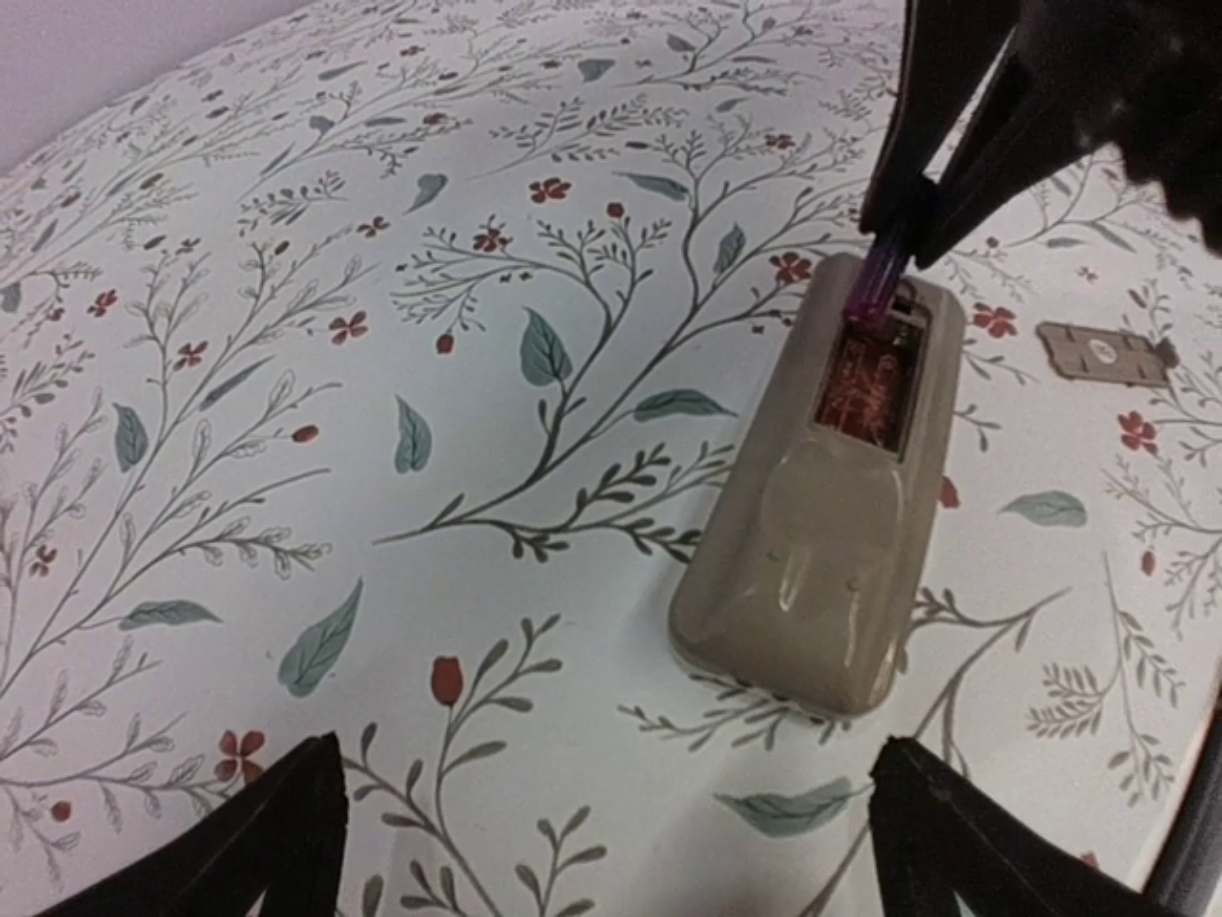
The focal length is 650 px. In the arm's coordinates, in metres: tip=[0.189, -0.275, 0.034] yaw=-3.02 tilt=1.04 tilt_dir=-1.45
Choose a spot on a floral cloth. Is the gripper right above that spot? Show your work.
Floral cloth: at (396, 310)
Spot straight below the gripper: (611, 794)
Gap right in the image ≈ -0.067 m
Gap up in the image ≈ 0.140 m
Image right, in the arm's axes = (cos(yaw), sin(yaw)) = (cos(-3.02), sin(-3.02)) = (-0.993, -0.121)
Image up, in the arm's axes = (-sin(yaw), cos(yaw)) = (0.121, -0.993)
Move = gap right × image right + gap up × image up = -0.067 × (-0.993, -0.121) + 0.140 × (0.121, -0.993) = (0.083, -0.131) m
Target = tip + move = (0.189, -0.275) + (0.083, -0.131) = (0.272, -0.406) m
Distance to move = √(0.083² + (-0.131)²) = 0.155 m
Lined up (within 0.02 m)? 0.155 ≥ 0.02, so no
